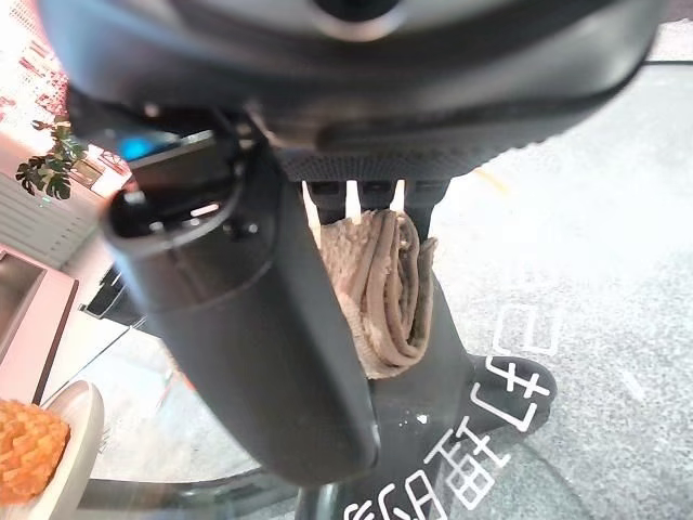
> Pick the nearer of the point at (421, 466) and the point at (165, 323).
The point at (165, 323) is closer.
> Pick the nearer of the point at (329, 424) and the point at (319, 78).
The point at (319, 78) is closer.
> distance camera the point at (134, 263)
2.1 in from the camera.
